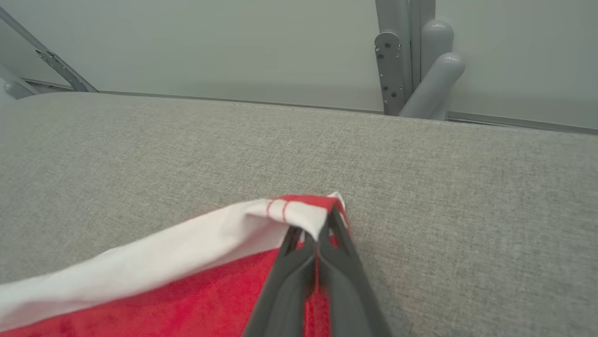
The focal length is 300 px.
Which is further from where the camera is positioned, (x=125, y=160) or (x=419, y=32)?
(x=419, y=32)

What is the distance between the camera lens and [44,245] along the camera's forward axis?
0.684ft

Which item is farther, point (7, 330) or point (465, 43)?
point (465, 43)

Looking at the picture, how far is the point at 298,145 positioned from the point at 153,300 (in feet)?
0.401

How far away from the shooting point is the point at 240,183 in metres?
0.194

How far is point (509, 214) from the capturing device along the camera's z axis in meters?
0.137

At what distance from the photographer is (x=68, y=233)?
20.8 cm

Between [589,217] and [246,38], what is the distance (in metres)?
0.495

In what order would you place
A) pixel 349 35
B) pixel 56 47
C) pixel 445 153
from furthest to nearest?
pixel 56 47, pixel 349 35, pixel 445 153

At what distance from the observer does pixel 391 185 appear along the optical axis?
16.5cm

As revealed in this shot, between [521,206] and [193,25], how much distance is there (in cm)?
55.0

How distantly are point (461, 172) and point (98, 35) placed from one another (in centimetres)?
80.3

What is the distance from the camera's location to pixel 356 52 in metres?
0.442

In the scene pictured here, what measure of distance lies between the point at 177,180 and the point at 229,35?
381 mm

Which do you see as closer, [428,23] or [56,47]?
[428,23]

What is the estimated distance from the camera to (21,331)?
160 mm

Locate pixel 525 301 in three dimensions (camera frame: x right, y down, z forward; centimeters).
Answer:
(8.9, 5.2, 11.2)

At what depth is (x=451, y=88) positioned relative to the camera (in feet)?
1.433

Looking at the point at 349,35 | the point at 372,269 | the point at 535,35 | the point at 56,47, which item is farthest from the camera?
the point at 56,47

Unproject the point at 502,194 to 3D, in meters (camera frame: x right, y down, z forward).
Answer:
(0.100, 0.013, 0.145)

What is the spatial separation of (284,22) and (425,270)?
0.415 metres

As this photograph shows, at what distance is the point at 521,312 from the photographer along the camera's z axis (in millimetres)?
110

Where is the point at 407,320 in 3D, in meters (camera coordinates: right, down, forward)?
(0.044, 0.062, 0.119)
